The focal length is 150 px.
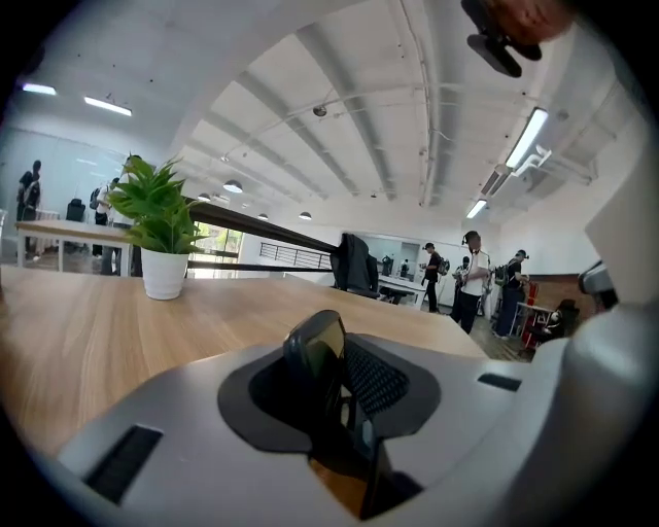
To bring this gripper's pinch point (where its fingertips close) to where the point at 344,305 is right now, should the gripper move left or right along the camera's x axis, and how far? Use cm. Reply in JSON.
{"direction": "right", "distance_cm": 4.7}

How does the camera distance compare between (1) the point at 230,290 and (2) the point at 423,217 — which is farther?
(2) the point at 423,217

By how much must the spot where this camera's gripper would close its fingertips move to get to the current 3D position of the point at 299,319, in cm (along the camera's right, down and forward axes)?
(-7.3, 7.8, 22.6)

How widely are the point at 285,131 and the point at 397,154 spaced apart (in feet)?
9.188

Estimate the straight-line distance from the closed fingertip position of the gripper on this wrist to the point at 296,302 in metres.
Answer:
0.361

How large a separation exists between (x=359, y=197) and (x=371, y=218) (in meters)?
1.062

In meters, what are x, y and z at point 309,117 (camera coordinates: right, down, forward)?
(-0.406, -3.101, 2.654)

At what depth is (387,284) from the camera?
1816 mm

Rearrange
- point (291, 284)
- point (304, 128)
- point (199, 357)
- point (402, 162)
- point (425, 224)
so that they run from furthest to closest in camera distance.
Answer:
point (425, 224) → point (402, 162) → point (304, 128) → point (291, 284) → point (199, 357)

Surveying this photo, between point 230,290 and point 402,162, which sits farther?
point 402,162

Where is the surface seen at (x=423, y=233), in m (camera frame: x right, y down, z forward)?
(3.416, -1.014, 5.052)

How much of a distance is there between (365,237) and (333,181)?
8.318ft

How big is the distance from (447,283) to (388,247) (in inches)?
102.94

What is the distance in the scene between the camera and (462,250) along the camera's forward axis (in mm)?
4416

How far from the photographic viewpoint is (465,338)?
32.9 centimetres

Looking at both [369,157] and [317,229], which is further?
[317,229]

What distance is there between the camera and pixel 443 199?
424.6 cm

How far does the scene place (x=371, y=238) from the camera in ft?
20.268

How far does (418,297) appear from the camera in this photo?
5.330 feet

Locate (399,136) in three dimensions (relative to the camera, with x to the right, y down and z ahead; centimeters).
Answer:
(147.8, -262.2, 259.0)

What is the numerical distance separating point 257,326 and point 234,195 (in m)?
7.427

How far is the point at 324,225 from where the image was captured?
6815 mm

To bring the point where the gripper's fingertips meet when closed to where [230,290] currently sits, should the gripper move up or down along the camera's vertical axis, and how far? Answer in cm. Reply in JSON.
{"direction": "down", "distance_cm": 3.1}

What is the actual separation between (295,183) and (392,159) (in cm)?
389.7

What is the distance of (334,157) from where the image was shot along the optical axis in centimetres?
410.3

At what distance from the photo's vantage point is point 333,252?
1403 millimetres

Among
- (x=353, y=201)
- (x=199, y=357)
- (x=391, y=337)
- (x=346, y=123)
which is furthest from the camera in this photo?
(x=353, y=201)
